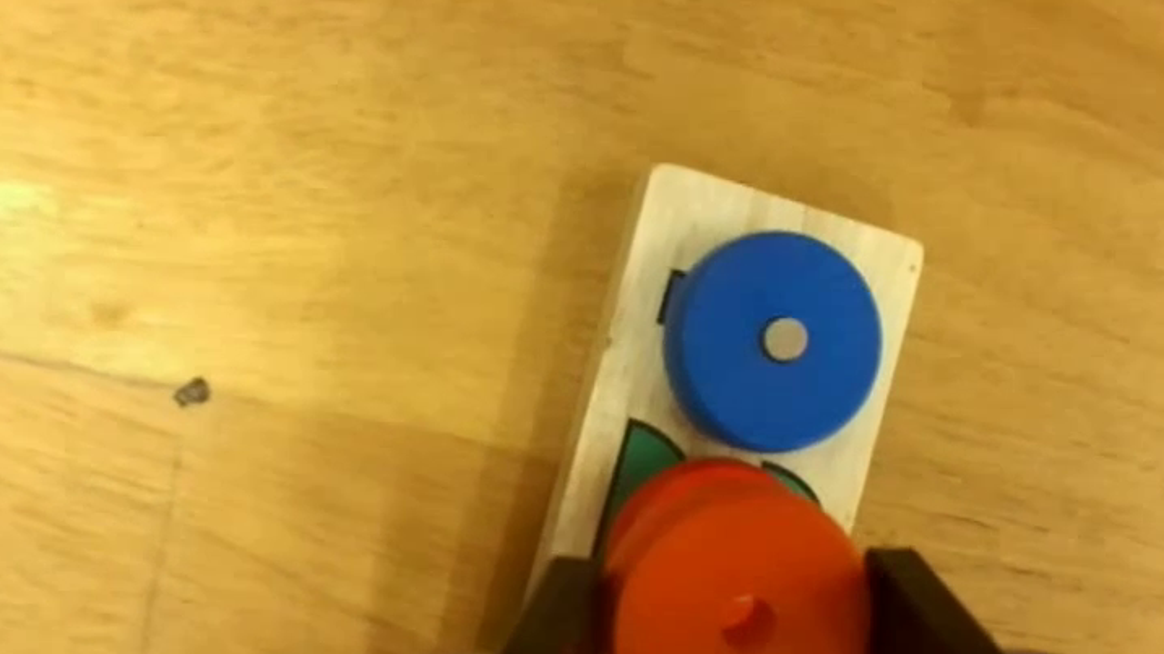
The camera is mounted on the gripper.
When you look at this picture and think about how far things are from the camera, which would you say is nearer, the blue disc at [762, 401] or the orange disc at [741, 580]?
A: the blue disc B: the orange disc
B

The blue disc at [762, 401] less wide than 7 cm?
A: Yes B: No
A

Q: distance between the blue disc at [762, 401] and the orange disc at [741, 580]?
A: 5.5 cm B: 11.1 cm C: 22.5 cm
A

